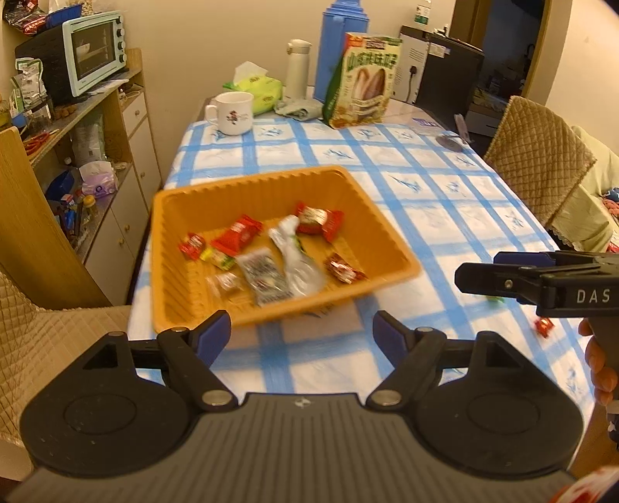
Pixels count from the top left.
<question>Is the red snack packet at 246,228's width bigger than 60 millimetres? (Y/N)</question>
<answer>N</answer>
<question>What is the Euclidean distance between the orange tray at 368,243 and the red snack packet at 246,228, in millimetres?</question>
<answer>158 millimetres</answer>
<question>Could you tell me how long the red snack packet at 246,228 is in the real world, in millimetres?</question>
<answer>63 millimetres</answer>
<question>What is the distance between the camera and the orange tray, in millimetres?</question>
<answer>363 millimetres</answer>
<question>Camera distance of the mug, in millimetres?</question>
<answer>552 millimetres</answer>
